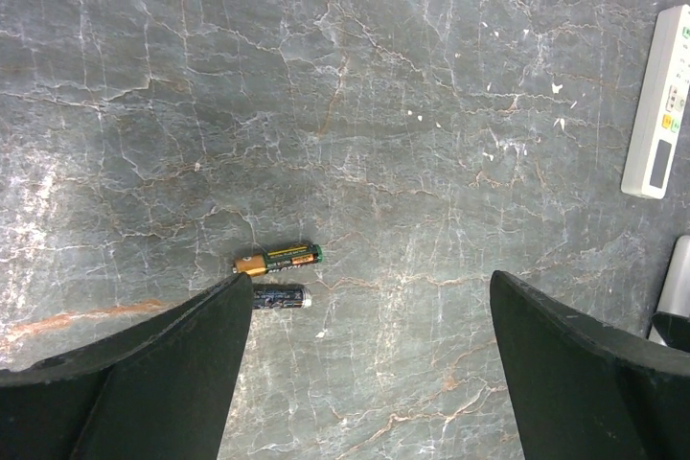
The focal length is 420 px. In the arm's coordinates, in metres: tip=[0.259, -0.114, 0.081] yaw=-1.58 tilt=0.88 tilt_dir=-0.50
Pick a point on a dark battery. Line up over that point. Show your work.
Dark battery: pixel (274, 296)
Spot straight below the gripper: (307, 255)
Offset right in the image ≈ -0.017 m
Offset up in the image ≈ -0.019 m
Image right, in the arm's axes = (cos(yaw), sin(yaw)) = (cos(-1.58), sin(-1.58)) = (-0.009, -1.000)
Image up, in the arm's axes = (-sin(yaw), cos(yaw)) = (1.000, -0.009)
Move = offset right × image right + offset up × image up = -0.017 × (-0.009, -1.000) + (-0.019) × (1.000, -0.009) = (-0.019, 0.017) m
New position = tip + move = (0.259, -0.114) + (-0.019, 0.017) = (0.240, -0.097) m
Length of the move = √((-0.019)² + 0.017²) = 0.025 m
Lined up before moving (within 0.02 m)? 0.025 ≥ 0.02, so no
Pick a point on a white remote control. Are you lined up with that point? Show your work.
White remote control: pixel (678, 31)
Spot straight below the gripper: (307, 255)
Offset right in the image ≈ 0.301 m
Offset up in the image ≈ 0.148 m
Image right, in the arm's axes = (cos(yaw), sin(yaw)) = (cos(-1.58), sin(-1.58)) = (-0.009, -1.000)
Image up, in the arm's axes = (-sin(yaw), cos(yaw)) = (1.000, -0.009)
Move = offset right × image right + offset up × image up = 0.301 × (-0.009, -1.000) + 0.148 × (1.000, -0.009) = (0.145, -0.302) m
New position = tip + move = (0.259, -0.114) + (0.145, -0.302) = (0.404, -0.416) m
Length of the move = √(0.145² + (-0.302)²) = 0.335 m
Lined up (within 0.02 m)? 0.335 ≥ 0.02, so no
